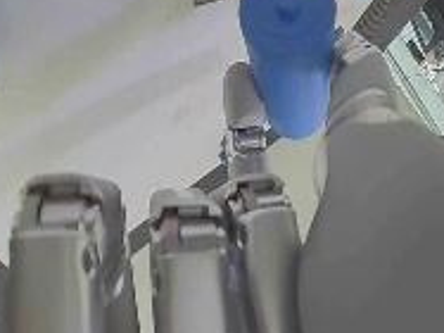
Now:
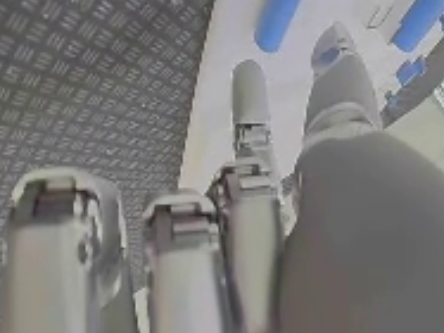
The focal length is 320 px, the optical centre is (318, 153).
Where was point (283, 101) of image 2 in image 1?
[111, 125]
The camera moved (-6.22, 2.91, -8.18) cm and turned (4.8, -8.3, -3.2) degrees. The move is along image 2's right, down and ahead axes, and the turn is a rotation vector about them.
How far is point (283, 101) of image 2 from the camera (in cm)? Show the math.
Same point in image 1: (111, 125)
Lens distortion: too large to triangulate
Depth by eye: about 25.2 cm
